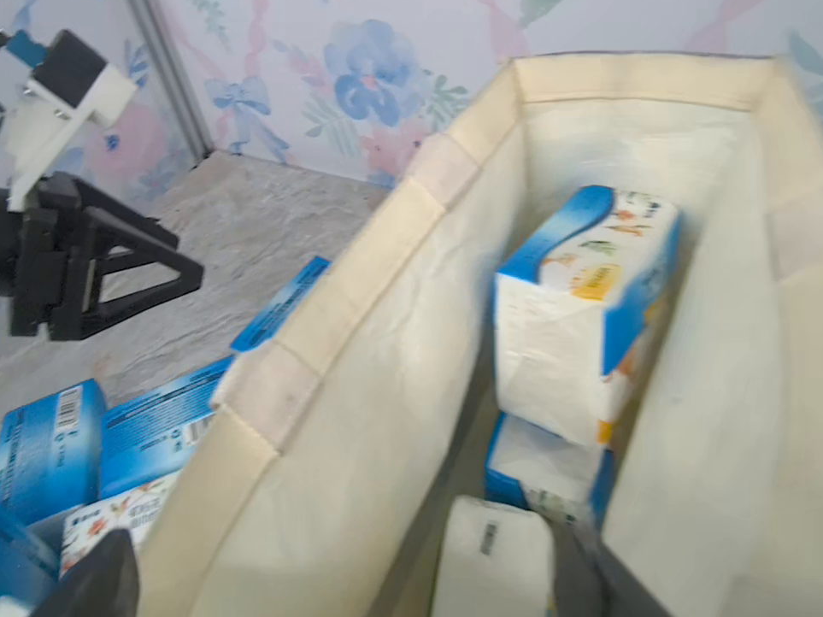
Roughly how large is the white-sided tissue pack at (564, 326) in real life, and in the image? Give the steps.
Real size ≈ 14.8 cm
Edges: (530, 422), (614, 189)
Size in pixels = √((614 − 530)² + (422 − 189)²) = 248 px
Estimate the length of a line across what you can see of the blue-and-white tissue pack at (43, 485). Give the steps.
Real size ≈ 12.7 cm
Edges: (40, 536), (49, 396)
Size in pixels = √((49 − 40)² + (536 − 396)²) = 140 px
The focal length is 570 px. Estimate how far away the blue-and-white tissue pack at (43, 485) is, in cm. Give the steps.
Distance = focal length × real size ÷ size in pixels = 570 × 12.7 ÷ 140 = 51.7 cm
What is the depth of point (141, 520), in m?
0.430
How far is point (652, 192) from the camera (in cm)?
37.2
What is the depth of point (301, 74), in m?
0.816
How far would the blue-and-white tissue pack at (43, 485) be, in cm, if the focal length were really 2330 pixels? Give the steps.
Distance = focal length × real size ÷ size in pixels = 2330 × 12.7 ÷ 140 = 211.4 cm
